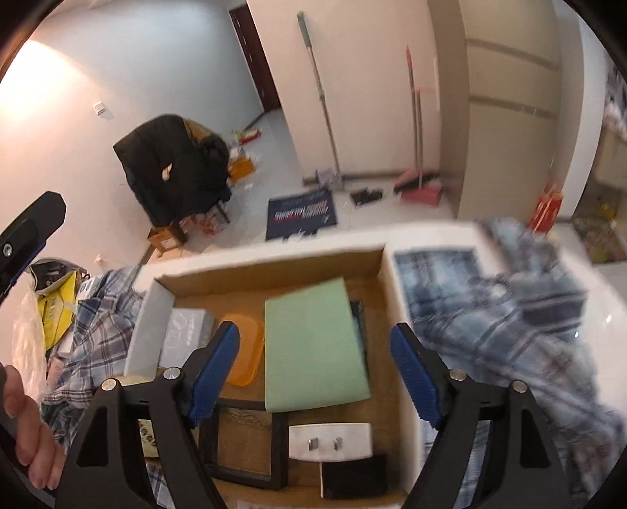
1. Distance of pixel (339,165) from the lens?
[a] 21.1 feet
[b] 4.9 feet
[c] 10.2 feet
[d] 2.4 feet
[b]
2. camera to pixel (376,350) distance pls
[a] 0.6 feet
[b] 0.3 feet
[a]
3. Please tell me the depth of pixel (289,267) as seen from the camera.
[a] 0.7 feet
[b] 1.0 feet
[a]
